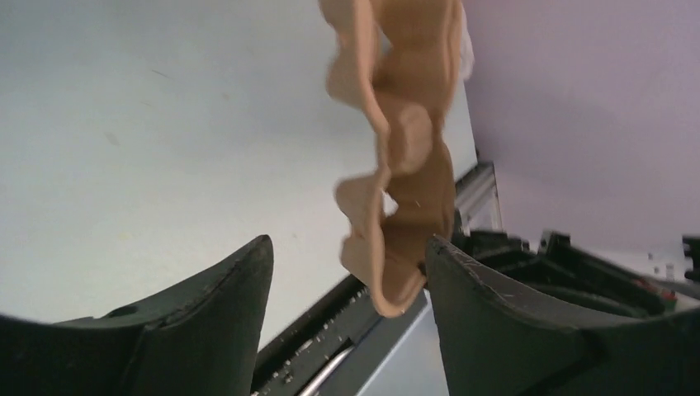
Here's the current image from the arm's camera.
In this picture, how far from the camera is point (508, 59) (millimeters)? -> Somewhere near 710 mm.
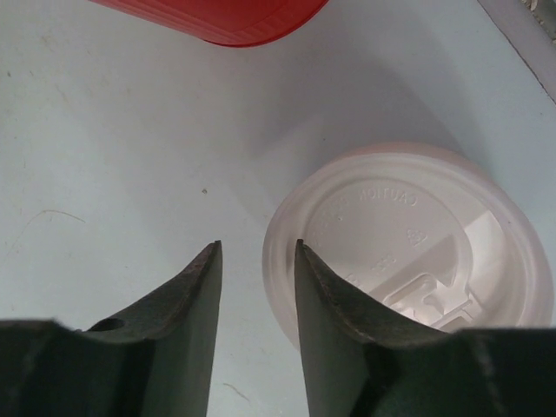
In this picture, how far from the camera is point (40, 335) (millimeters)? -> Somewhere near 32 mm.
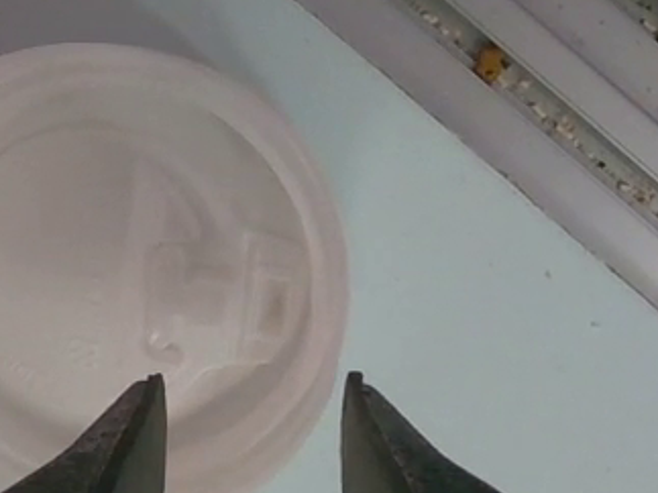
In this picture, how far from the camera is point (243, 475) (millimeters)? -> Somewhere near 172 mm.
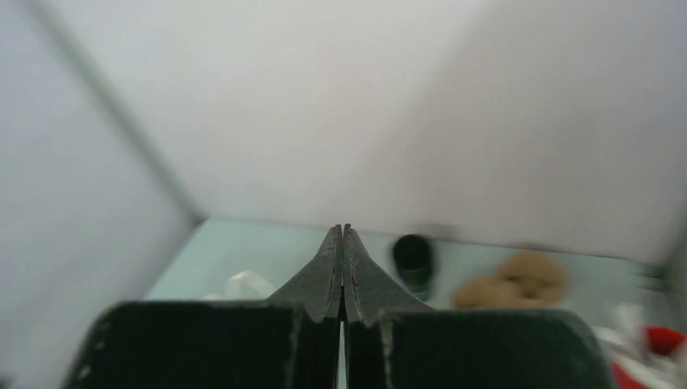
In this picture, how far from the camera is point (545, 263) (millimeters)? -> Somewhere near 657 mm.
